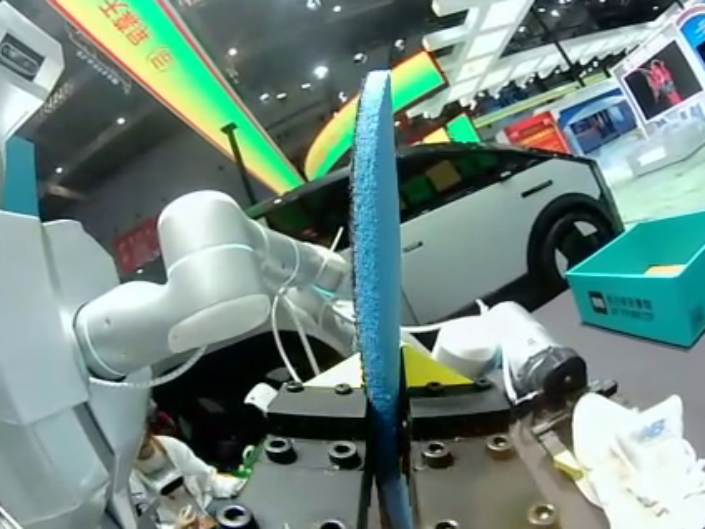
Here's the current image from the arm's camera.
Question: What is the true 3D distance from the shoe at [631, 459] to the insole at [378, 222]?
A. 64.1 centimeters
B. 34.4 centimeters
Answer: B.

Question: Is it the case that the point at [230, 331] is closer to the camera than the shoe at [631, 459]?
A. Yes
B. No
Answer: B.

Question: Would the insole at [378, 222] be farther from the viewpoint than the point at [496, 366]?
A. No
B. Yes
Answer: A.

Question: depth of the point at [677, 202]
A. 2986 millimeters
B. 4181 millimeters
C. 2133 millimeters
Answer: A.

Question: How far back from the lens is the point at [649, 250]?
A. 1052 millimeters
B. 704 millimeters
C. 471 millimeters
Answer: B.

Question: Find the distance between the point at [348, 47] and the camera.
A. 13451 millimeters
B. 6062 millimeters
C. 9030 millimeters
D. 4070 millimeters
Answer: B.

